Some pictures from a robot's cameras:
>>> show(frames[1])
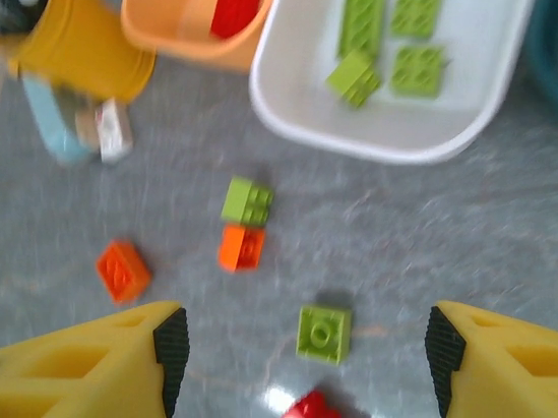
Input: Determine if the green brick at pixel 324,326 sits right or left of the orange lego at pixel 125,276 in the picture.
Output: Right.
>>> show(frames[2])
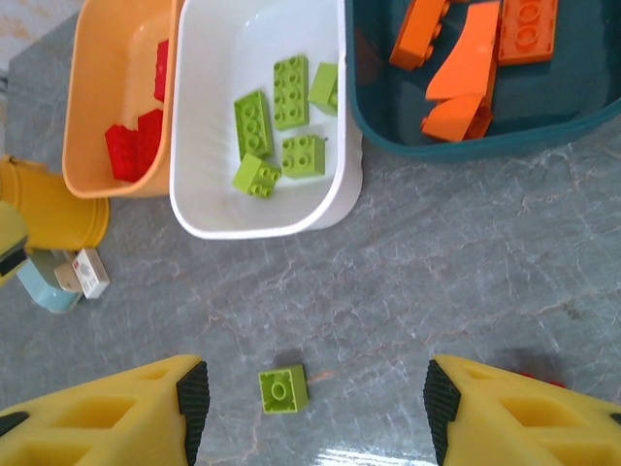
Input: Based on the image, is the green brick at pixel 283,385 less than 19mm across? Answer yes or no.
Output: No.
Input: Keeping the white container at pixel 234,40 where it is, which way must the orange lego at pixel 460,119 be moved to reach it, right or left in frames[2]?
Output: Left.
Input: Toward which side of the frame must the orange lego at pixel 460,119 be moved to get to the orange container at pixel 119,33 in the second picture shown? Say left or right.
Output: Left.
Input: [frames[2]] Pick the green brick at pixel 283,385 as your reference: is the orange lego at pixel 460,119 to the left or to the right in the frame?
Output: Right.
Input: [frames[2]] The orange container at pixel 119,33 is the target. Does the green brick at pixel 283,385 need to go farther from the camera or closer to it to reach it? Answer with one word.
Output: Farther.
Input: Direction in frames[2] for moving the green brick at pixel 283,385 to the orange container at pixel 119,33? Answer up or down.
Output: Up.
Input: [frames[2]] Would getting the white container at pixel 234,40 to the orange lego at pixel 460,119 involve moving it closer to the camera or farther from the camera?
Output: Closer.
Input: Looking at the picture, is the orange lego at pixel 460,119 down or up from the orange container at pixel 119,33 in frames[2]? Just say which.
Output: Down.
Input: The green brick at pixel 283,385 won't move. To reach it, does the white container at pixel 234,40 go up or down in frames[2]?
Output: Down.
